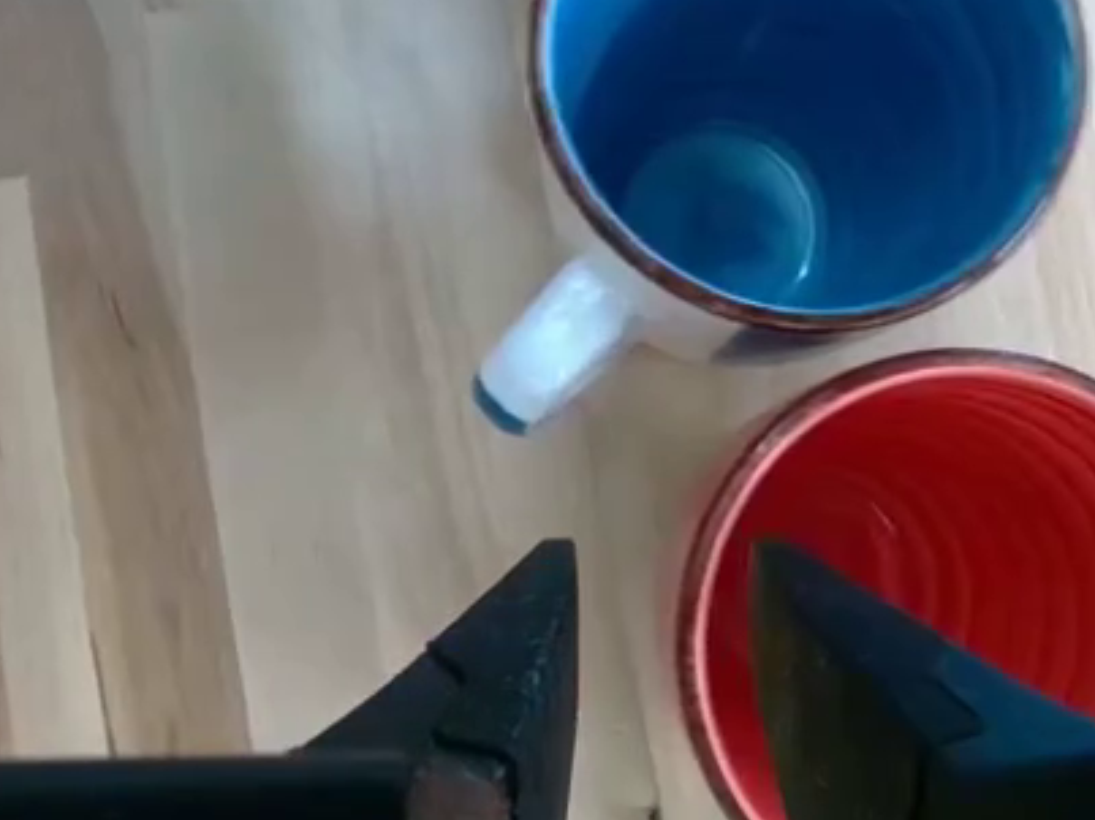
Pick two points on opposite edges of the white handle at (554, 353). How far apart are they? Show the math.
Real size ~ 1.6 cm
Edge pixels: (520, 318), (585, 384)
Size in pixels = sqrt((585 - 520)**2 + (384 - 318)**2) = 93 px
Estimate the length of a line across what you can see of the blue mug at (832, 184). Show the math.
Real size ~ 7.5 cm
Edge pixels: (563, 184), (1055, 184)
Size in pixels = 1055 - 563 = 492 px
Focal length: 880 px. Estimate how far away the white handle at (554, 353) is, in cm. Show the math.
Distance from the camera = focal length * real size / size in pixels = 880 * 1.6 / 93 = 15.1 cm
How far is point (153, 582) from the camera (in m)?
0.27
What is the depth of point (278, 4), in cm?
28.6
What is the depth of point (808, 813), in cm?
8.4
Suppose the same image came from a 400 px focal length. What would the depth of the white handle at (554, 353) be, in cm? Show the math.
Distance from the camera = focal length * real size / size in pixels = 400 * 1.6 / 93 = 6.9 cm
